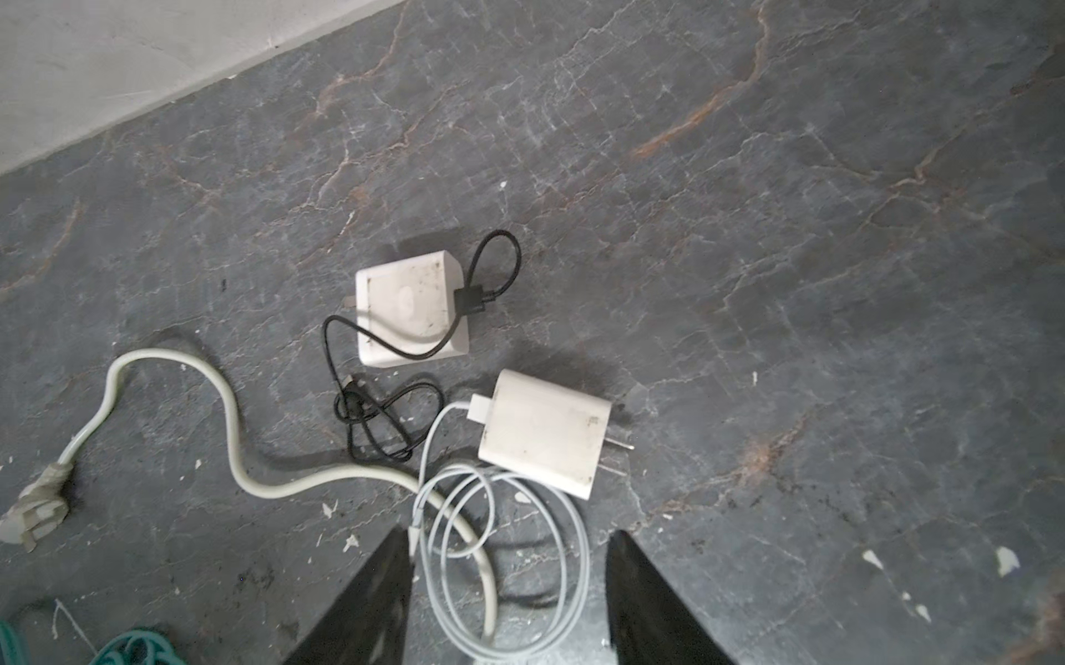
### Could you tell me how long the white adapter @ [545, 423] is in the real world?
0.072 metres

